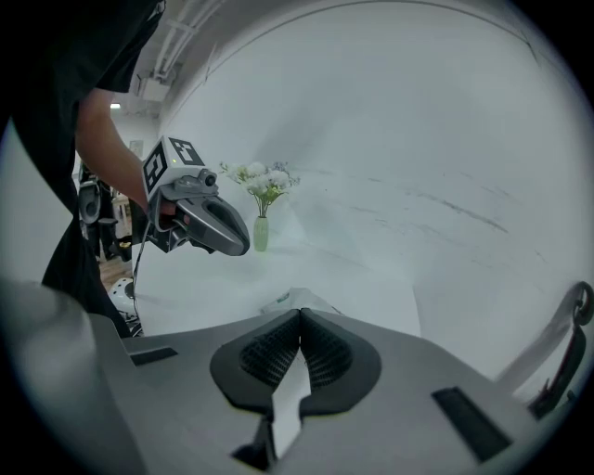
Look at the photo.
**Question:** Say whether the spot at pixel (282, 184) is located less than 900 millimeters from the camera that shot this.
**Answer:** yes

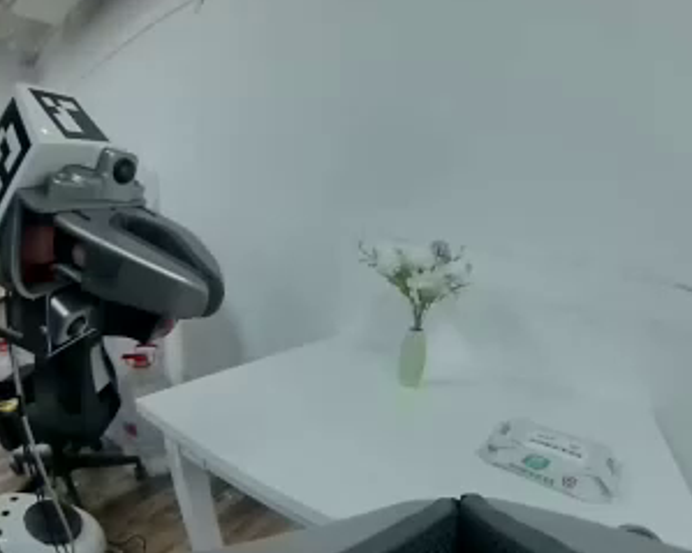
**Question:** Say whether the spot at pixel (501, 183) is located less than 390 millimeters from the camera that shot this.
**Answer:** no

